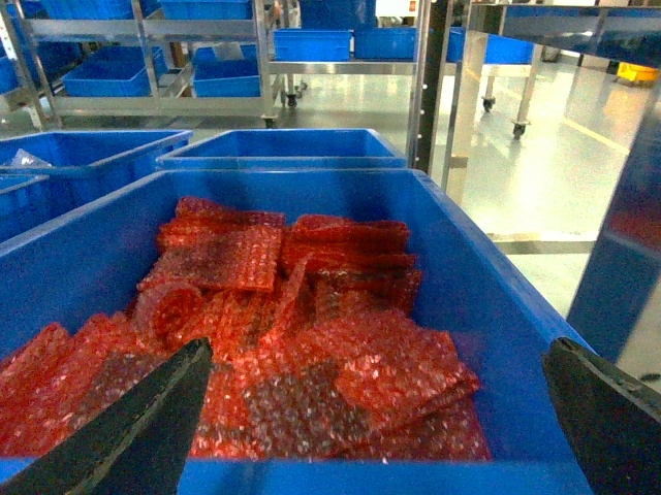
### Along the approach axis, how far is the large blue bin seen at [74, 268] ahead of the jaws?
around 21 cm

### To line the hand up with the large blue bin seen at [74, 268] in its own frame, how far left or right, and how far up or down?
left: 23 cm, then down: 11 cm

